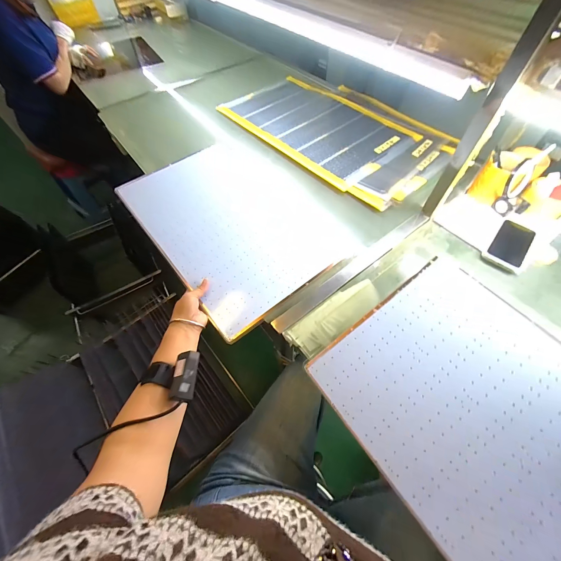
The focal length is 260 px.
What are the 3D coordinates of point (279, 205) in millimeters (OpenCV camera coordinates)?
(-2, -200, 698)

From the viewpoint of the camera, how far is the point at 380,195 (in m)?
0.689

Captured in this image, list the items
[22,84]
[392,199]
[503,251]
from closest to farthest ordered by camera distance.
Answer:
[503,251] → [392,199] → [22,84]

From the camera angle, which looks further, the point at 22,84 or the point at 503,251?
the point at 22,84

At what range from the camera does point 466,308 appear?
0.461 metres

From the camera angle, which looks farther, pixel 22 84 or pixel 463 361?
pixel 22 84

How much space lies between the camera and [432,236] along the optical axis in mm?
634

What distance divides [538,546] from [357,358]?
0.309m

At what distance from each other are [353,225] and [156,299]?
818 millimetres

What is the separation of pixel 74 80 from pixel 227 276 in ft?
4.266

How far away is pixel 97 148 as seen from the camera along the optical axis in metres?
1.422

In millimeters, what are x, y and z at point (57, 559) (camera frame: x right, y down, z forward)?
(-141, 177, 166)

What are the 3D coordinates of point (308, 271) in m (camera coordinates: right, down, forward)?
(0.062, -0.020, 0.574)

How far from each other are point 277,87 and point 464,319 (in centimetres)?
106.7

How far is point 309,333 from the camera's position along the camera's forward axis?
0.517 m

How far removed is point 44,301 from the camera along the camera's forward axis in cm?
130.8

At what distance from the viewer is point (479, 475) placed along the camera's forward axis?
0.376 metres

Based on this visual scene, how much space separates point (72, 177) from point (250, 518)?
173.0cm

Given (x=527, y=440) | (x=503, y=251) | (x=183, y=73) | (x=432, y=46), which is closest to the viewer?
(x=527, y=440)

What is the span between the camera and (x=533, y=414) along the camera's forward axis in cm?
38.8

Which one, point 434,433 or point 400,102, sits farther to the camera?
point 400,102

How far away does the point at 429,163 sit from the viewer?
29.81 inches

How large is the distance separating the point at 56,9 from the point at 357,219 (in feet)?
6.857
